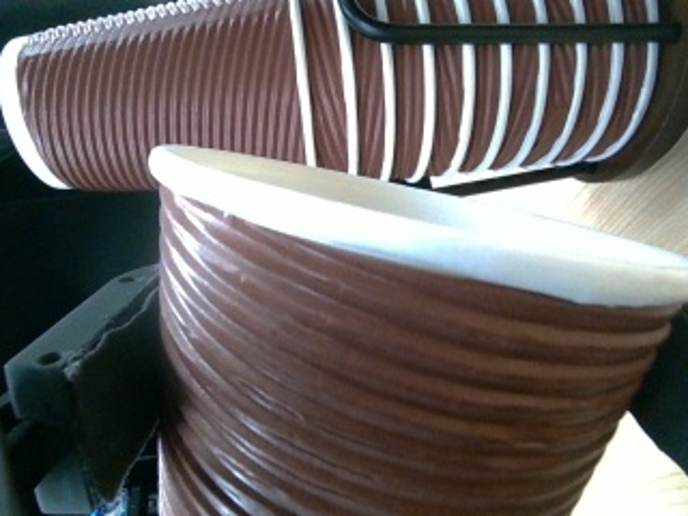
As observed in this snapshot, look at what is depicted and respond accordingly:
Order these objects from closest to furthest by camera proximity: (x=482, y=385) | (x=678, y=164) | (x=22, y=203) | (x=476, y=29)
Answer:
(x=482, y=385)
(x=476, y=29)
(x=678, y=164)
(x=22, y=203)

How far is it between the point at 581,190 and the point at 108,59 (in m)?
0.230

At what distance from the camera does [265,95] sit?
0.163 meters

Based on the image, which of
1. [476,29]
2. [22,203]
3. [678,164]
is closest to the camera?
[476,29]

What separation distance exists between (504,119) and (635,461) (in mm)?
179

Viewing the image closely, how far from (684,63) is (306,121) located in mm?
134

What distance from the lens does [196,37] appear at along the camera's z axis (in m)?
0.164

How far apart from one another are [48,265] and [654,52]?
4.453 feet

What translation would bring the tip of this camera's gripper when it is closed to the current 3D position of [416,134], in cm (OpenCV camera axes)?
(1.7, -5.2, 6.1)

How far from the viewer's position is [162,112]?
168mm

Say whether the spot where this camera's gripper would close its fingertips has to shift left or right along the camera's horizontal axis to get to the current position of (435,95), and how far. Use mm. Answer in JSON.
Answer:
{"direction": "right", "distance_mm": 22}

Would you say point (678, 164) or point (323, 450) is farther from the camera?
point (678, 164)

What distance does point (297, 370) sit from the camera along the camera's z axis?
0.056 meters

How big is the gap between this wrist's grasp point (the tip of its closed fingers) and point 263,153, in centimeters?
8.7

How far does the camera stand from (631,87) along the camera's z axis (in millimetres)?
171

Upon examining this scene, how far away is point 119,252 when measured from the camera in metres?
1.226

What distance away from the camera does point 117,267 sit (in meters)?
1.211

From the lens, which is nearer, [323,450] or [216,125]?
[323,450]

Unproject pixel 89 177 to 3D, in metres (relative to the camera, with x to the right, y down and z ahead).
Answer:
(-0.101, -0.032, 0.186)

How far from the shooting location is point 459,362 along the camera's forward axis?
0.053m

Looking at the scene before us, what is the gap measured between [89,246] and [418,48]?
127.5 centimetres

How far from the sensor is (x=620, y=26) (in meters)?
0.160

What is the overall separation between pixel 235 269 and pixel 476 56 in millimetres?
141

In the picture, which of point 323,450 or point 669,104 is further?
point 669,104

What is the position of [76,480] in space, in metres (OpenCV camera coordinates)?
(-0.035, 0.029, 0.061)

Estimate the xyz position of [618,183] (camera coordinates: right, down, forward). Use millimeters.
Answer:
(130, -35, 219)

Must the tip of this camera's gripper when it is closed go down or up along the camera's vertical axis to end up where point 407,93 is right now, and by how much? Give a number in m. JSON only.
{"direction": "up", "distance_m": 0.065}
